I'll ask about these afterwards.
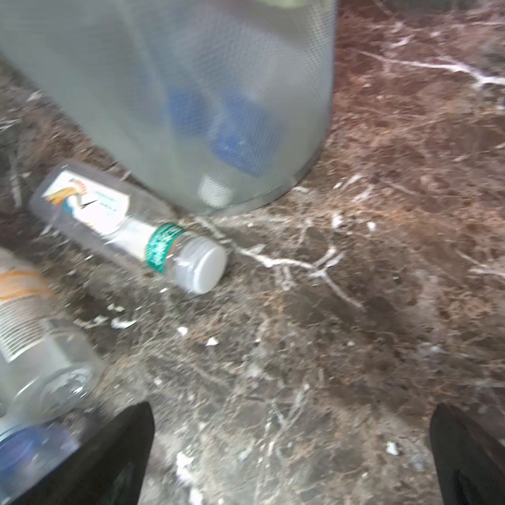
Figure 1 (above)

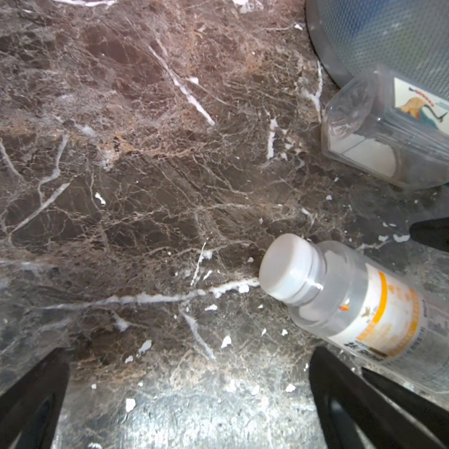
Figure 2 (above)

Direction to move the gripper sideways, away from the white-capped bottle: left.
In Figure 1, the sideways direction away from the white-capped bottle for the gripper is right.
